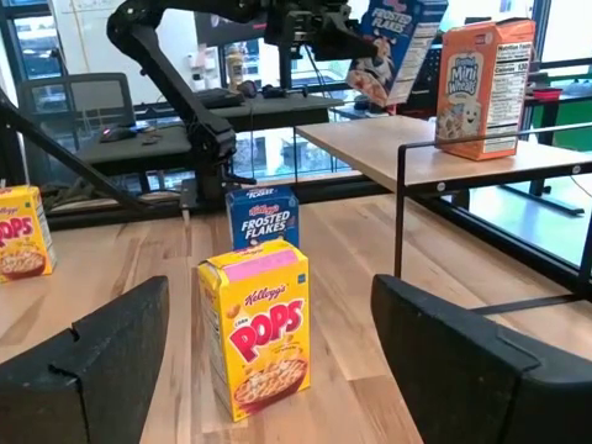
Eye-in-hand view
(1) Which direction should the gripper move sideways to line up with the orange box @ x=485, y=57? Answer in JSON.
Solution: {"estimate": "right"}
(2) Which side of the image would the orange box @ x=485, y=57 move toward on its way to the blue cereal box @ x=260, y=207, the left or the right? Answer in JSON.
Solution: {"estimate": "left"}
(3) Along the gripper's pointing axis, does a displacement of 7 cm leave the fingertips short of the plane level with the yellow cereal box @ x=252, y=278? Answer in JSON.
Solution: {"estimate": true}
(4) Please state how far the orange box @ x=485, y=57 has to travel left/right, up/down and forward/back, in directions relative to the camera, to get to the yellow cereal box @ x=252, y=278. In centimeters, please. Use signs: + is right and up and forward. Answer in JSON.
Solution: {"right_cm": -21.6, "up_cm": -18.9, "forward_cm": -8.7}
(5) The yellow cereal box @ x=252, y=278 doesn't move, so does the blue cereal box @ x=260, y=207 have to travel farther from the camera or closer to the camera to get to it? Answer in JSON.
Solution: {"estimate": "closer"}
(6) To be placed on the orange box @ x=485, y=57, does the blue cereal box @ x=260, y=207 have to go down or up in the frame? Answer in JSON.
Solution: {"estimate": "up"}
